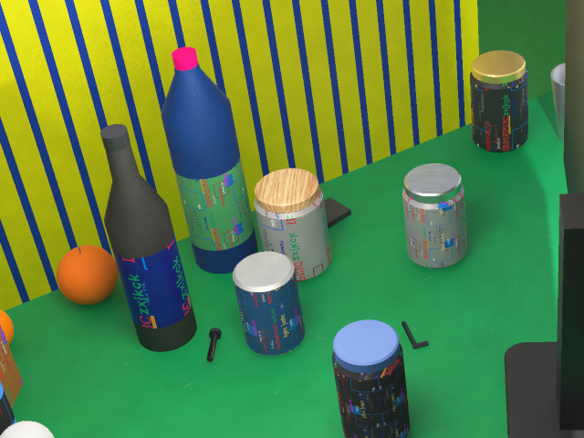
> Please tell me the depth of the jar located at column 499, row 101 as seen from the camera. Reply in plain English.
Around 1.5m.
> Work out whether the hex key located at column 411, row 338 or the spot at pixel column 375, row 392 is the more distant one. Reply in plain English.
The hex key located at column 411, row 338 is deeper.
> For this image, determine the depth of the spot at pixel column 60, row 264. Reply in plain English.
I'd estimate 1.4m.
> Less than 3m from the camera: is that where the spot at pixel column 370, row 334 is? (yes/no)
Yes
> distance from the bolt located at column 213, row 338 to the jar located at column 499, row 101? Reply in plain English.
Roughly 0.5m in a straight line.
